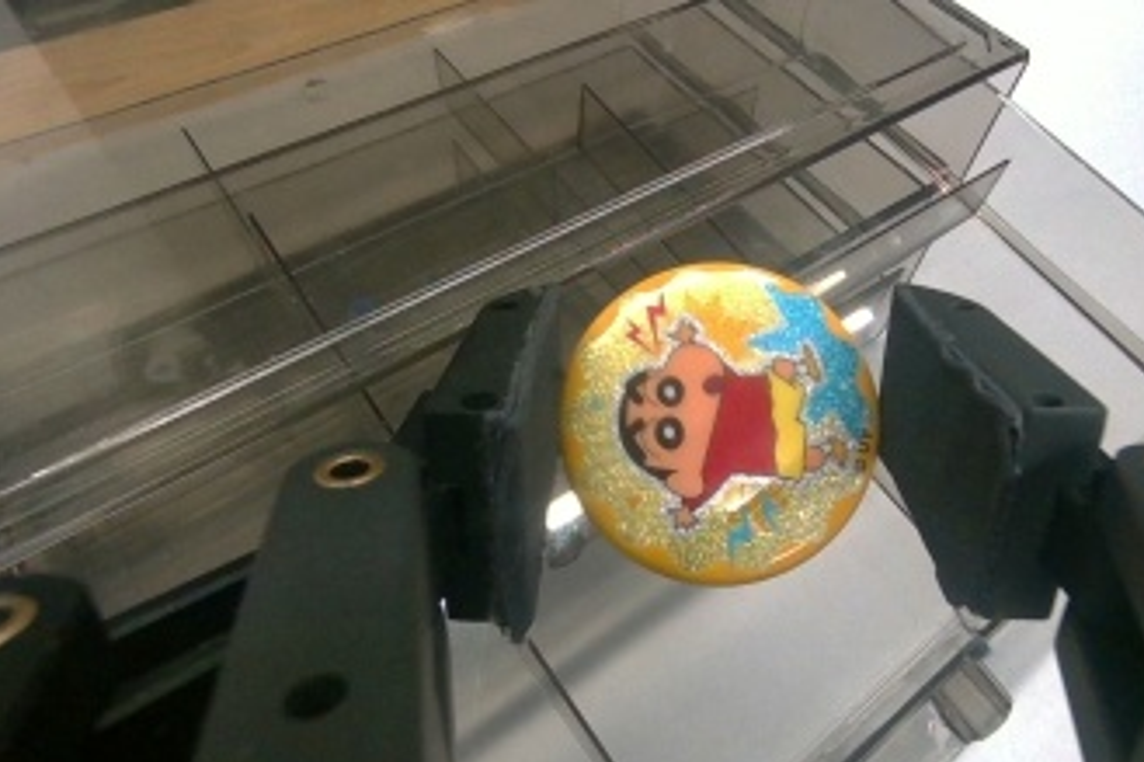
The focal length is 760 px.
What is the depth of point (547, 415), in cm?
9.9
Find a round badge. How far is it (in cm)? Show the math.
Location: (718, 398)
Opposite edges: (565, 424), (874, 424)
Size in the image = 874 − 565 = 309 px
Physical size ≈ 4.4 cm
Depth = focal length × physical size / size in the image = 760 × 4.4 / 309 = 10.8 cm
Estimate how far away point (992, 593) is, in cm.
8.6
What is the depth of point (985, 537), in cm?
8.4
